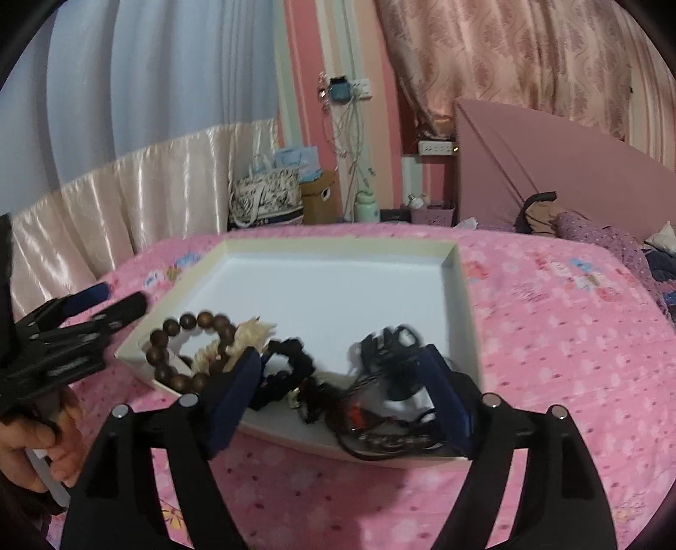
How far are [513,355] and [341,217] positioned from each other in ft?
3.60

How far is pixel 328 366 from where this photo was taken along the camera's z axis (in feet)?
0.67

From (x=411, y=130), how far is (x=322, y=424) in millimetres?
1095

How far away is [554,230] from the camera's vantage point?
2.346 ft

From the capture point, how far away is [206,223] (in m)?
0.66

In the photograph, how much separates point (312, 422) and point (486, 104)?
45.05 inches

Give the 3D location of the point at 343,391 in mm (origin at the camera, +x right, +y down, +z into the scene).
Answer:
(3, 69, 149)

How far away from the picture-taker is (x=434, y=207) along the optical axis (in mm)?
1052

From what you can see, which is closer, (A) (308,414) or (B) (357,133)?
(A) (308,414)

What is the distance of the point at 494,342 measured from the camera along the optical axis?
19.4cm

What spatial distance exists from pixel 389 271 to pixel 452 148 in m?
0.89

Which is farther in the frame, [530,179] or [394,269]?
[530,179]

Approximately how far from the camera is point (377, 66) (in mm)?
788

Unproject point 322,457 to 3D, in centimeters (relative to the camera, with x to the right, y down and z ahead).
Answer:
(-1.0, 11.7, 14.0)

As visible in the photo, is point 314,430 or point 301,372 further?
point 301,372

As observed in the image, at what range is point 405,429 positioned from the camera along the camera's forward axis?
14.7 cm

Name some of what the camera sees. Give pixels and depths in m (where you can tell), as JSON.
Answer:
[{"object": "pink bedspread", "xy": [571, 339]}, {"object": "shallow white tray", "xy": [338, 292], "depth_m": 0.281}, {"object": "brown wooden bead bracelet", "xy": [169, 360]}, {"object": "black bead bracelet", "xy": [292, 360]}, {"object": "cardboard box", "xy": [317, 199], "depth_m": 0.951}, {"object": "pink headboard", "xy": [549, 169], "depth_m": 0.746}]

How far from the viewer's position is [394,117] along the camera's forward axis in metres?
0.91
